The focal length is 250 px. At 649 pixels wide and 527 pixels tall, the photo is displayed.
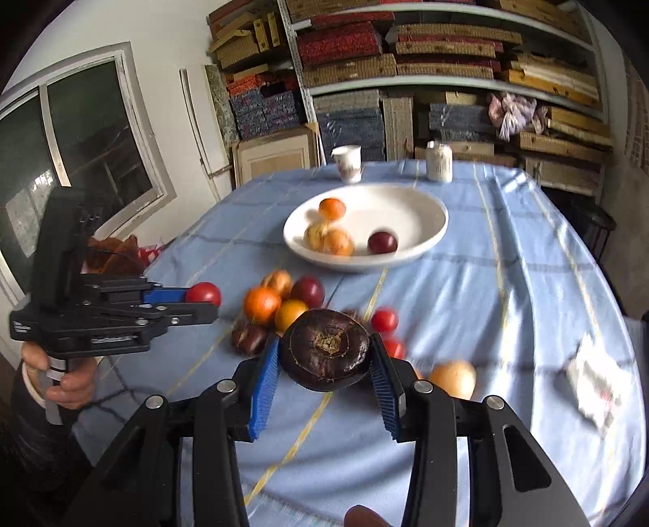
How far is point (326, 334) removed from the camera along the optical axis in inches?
4.43

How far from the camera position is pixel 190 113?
1.161 meters

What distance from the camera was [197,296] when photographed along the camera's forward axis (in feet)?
0.608

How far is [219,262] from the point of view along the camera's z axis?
42.1 centimetres

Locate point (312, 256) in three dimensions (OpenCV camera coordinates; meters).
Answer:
(-0.017, -0.025, 0.311)

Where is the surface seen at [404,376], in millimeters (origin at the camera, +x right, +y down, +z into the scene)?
(29, 37, 85)

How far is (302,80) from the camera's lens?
112.8 centimetres

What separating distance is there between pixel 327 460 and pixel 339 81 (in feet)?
4.986

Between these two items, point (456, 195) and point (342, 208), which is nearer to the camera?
point (342, 208)

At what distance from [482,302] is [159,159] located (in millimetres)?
1617

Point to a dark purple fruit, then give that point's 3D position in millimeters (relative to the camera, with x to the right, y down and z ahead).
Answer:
(326, 348), at (0, 32, 108)

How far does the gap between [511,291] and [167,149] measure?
1.654m

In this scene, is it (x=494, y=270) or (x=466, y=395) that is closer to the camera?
(x=466, y=395)

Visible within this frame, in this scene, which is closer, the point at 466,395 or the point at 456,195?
the point at 466,395

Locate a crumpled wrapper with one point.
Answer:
[592,384]

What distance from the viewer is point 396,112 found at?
3.732 ft

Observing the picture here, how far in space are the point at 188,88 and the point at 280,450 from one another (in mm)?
1816

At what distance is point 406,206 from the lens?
0.418 m

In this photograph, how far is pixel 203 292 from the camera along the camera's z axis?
0.187 m
